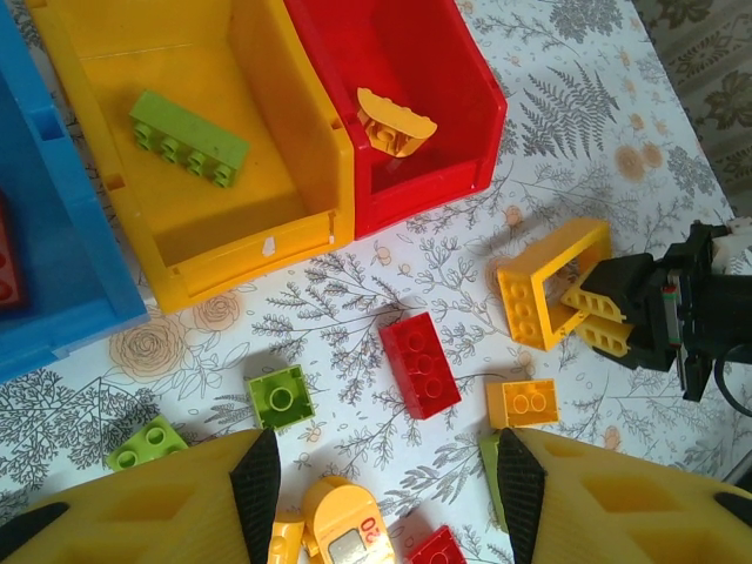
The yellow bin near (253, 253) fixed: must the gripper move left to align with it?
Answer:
yes
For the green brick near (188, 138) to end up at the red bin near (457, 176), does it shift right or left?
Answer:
right
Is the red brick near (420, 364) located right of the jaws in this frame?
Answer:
yes
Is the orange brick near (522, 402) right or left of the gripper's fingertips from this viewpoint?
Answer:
right
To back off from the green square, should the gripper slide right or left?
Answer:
right
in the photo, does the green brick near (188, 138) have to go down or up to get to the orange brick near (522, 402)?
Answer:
down
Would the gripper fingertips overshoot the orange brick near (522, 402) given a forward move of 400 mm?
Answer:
yes
